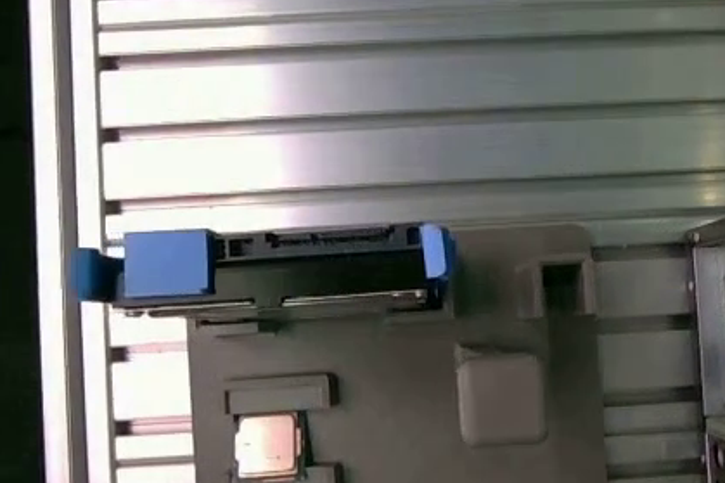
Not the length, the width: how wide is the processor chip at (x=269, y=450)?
~3.5 cm

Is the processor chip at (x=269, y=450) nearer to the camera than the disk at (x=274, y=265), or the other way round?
The disk

